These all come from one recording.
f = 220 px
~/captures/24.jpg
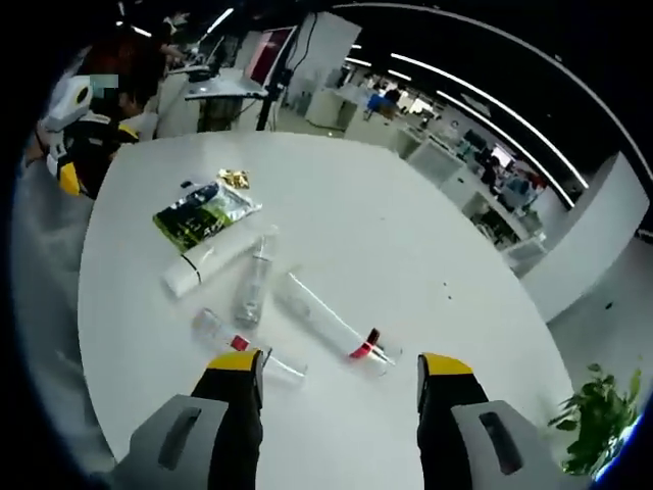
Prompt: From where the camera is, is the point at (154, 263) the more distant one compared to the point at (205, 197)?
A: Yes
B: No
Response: B

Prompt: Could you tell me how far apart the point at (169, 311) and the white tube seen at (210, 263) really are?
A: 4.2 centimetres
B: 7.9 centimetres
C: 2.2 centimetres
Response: B

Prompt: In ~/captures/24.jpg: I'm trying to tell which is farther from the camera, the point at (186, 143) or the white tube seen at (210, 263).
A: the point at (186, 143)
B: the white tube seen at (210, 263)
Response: A

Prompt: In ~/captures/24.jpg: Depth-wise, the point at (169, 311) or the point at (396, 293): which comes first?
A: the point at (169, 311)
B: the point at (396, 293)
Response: A

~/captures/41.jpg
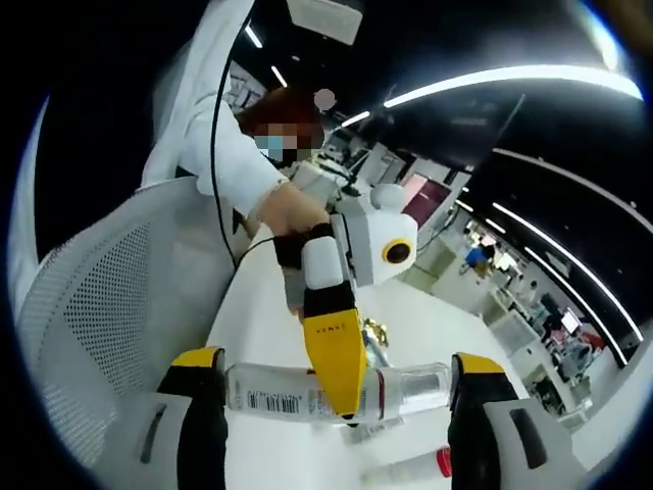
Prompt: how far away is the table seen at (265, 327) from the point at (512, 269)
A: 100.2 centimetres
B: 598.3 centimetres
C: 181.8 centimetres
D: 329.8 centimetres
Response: B

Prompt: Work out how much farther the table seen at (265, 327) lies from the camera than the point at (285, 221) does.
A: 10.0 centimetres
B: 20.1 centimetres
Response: A

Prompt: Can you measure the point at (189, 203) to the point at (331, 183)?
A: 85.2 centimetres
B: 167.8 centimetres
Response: B

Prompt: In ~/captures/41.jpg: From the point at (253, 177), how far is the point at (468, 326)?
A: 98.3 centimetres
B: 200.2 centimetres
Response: A

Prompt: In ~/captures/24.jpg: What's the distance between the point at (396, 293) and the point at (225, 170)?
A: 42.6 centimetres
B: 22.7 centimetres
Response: A

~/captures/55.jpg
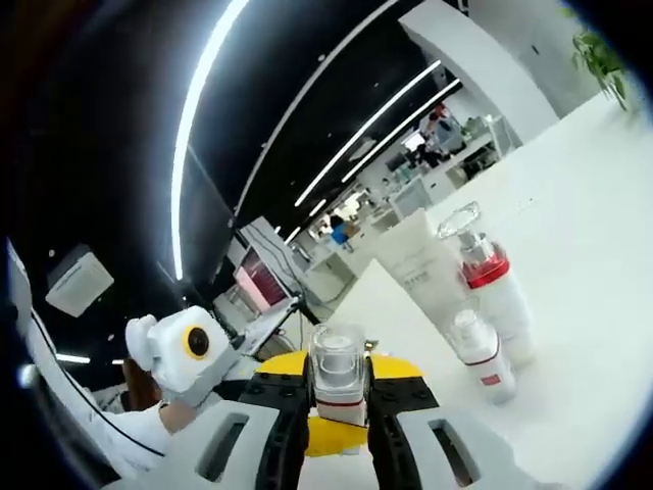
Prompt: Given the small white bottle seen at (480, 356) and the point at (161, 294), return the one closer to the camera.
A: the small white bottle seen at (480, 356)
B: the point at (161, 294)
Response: A

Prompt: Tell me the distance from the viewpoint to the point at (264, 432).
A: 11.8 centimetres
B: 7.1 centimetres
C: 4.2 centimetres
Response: C

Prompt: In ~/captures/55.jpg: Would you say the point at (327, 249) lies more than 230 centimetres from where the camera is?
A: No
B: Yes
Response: B

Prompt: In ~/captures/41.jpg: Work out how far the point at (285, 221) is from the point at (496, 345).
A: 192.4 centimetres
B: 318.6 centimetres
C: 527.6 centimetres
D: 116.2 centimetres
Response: D

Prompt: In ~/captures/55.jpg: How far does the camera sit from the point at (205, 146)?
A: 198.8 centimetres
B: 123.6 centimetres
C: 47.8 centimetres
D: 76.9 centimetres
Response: A

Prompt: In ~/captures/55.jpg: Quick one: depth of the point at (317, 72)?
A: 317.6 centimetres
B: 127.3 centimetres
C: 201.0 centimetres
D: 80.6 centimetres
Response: C

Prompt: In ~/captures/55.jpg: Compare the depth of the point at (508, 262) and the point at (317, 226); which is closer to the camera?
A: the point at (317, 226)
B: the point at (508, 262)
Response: B

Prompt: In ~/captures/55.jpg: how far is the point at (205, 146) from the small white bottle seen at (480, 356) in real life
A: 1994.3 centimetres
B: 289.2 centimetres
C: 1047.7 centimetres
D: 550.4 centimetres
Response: B

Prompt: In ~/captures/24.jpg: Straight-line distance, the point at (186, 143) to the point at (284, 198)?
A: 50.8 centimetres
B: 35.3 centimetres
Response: B

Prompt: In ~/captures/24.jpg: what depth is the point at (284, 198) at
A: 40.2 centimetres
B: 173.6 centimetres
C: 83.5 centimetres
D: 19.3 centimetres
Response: A

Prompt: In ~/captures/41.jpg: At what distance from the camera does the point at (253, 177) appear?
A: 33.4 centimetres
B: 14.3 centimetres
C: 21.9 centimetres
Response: C

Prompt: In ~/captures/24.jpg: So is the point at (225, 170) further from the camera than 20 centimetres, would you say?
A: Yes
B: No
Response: A

